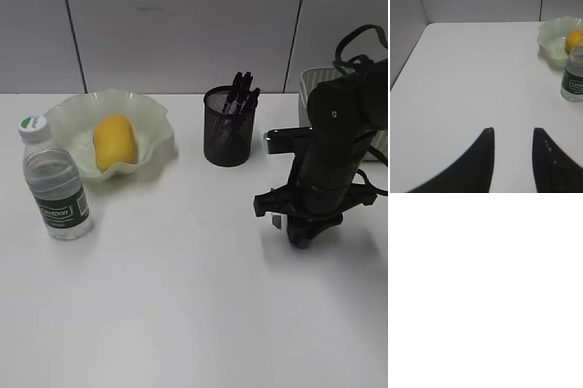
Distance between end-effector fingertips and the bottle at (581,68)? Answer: around 30.5cm
